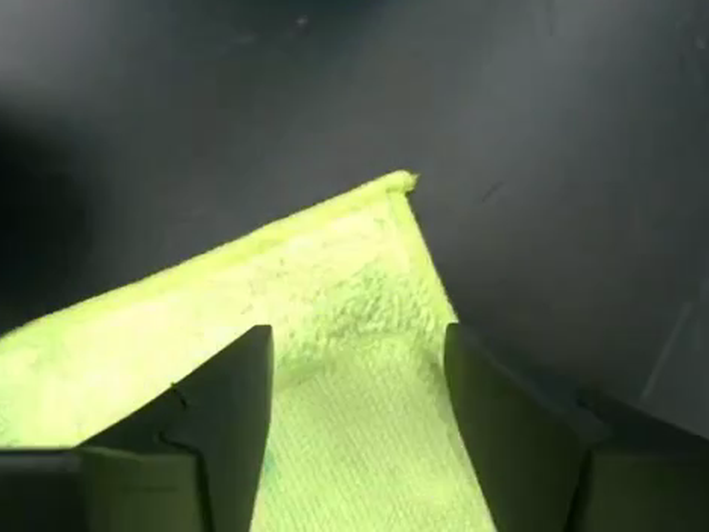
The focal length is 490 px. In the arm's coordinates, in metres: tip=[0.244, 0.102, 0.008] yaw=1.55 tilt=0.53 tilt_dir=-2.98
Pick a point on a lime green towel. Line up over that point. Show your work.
Lime green towel: at (328, 275)
Going straight down, the gripper lands at: (363, 350)
Gap right in the image: about -0.008 m
Gap up in the image: about 0.019 m
Image right, in the arm's axes = (cos(yaw), sin(yaw)) = (cos(1.55), sin(1.55)) = (0.021, 1.000)
Image up, in the arm's axes = (-sin(yaw), cos(yaw)) = (-1.000, 0.021)
Move = gap right * image right + gap up * image up = -0.008 * (0.021, 1.000) + 0.019 * (-1.000, 0.021) = (-0.019, -0.008) m
New position = tip + move = (0.244, 0.102) + (-0.019, -0.008) = (0.225, 0.094) m
Distance to move = sqrt((-0.019)^2 + (-0.008)^2) = 0.021 m
Already lined up (within 0.02 m)? 0.021 >= 0.02, so no
